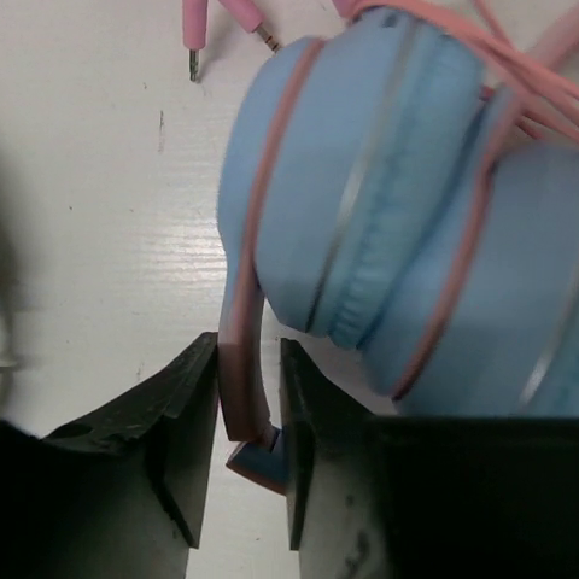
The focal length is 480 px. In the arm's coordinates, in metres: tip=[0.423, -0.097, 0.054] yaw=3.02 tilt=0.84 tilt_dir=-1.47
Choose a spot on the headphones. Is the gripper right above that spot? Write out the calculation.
Headphones: pixel (481, 270)
Going straight down, the gripper lands at: (247, 346)
Offset right in the image ≈ 0.061 m
Offset up in the image ≈ 0.026 m
Image right, in the arm's axes = (cos(yaw), sin(yaw)) = (cos(3.02), sin(3.02)) = (-0.993, 0.121)
Image up, in the arm's axes = (-sin(yaw), cos(yaw)) = (-0.121, -0.993)
Move = offset right · image right + offset up · image up = 0.061 · (-0.993, 0.121) + 0.026 · (-0.121, -0.993) = (-0.064, -0.018) m
Goal = tip + move = (0.423, -0.097) + (-0.064, -0.018) = (0.359, -0.115) m
Length of the move = √((-0.064)² + (-0.018)²) = 0.066 m
Lined up (within 0.02 m)? 0.066 ≥ 0.02, so no
